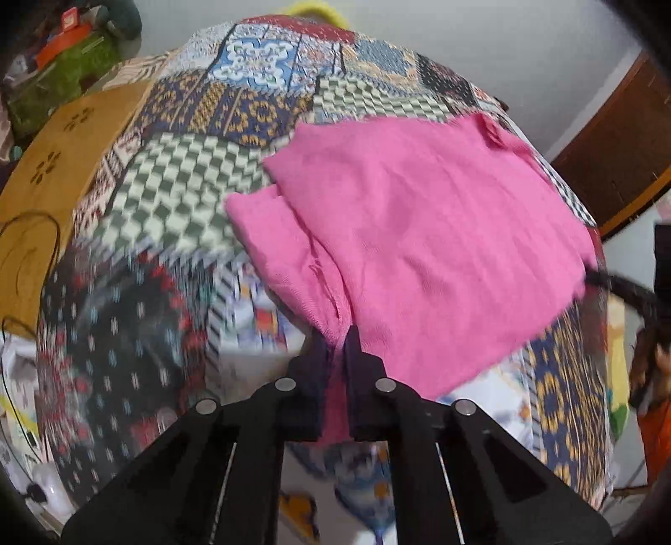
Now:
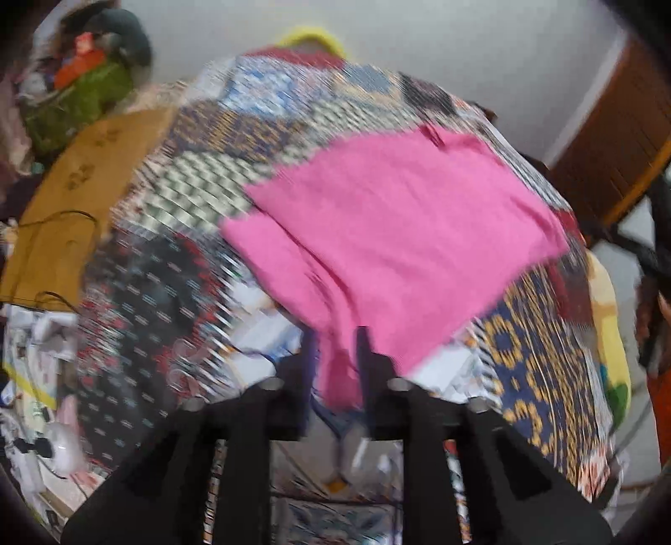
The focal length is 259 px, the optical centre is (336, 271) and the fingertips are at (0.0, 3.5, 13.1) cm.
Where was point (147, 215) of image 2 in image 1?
[109, 224]
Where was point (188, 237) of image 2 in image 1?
[157, 259]
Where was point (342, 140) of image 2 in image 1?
[355, 120]
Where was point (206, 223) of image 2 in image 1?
[180, 236]
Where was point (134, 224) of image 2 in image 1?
[93, 238]
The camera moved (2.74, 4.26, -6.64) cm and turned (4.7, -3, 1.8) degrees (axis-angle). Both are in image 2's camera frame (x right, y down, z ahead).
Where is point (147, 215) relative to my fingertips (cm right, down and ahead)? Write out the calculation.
Match in image 1: (109, 224)
Lens distortion: too large to triangulate
Estimated depth ≈ 23.3 cm
Right of the camera ≈ -21.6 cm
Down from the camera ≈ -6.4 cm
Offset = (right, down, depth) - fingertips = (-21.6, -6.4, 23.3) - (0.0, 3.5, 13.1) = (-21.6, -9.9, 10.2) cm
Is that point where the fingertips would close? no
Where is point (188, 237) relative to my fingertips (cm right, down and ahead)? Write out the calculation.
Match in image 1: (157, 259)
Lens distortion: too large to triangulate
Estimated depth ≈ 22.3 cm
Right of the camera ≈ -14.5 cm
Down from the camera ≈ -3.4 cm
Offset = (right, down, depth) - fingertips = (-14.5, -3.4, 22.3) - (0.0, 3.5, 13.1) = (-14.5, -6.9, 9.2) cm
Is that point where the fingertips would close? no
